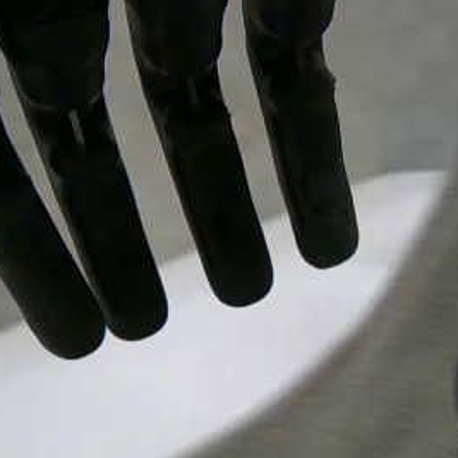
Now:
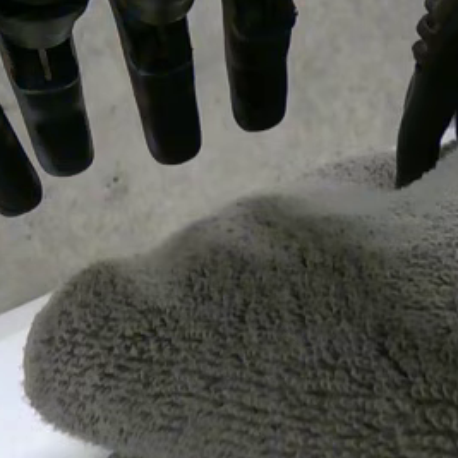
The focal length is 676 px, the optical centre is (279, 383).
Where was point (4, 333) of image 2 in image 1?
[26, 350]
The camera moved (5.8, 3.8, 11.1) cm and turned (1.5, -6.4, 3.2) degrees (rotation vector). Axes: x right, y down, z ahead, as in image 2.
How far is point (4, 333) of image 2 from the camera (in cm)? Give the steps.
Same point in image 1: (26, 350)
Lens distortion: small
Corrected for the turn = (26, 350) rotated by (-1.5, 6.4, -3.2) degrees = (108, 380)
Disparity in x = 108 − 4 = 104 px
Pixels from centre = 108 − 279 = -171 px
Depth = (focal length × move right − pixels from centre × move ahead) ÷ disparity = (676 × 5.8 − (-171) × 11.1) ÷ 104 = (3920.8 − (-1898.1)) ÷ 104 = 5818.9 ÷ 104 = 56.0 cm
